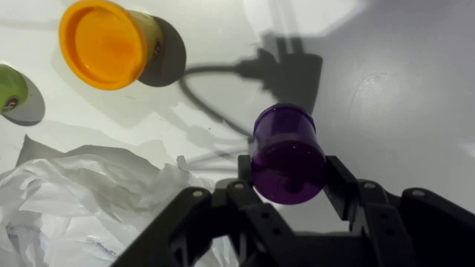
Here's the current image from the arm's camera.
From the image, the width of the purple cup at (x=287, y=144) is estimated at 0.04 m.
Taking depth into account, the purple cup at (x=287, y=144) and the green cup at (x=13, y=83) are 0.23 m apart.
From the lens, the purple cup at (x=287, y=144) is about 0.14 m away.
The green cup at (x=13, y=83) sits 0.22 m from the camera.
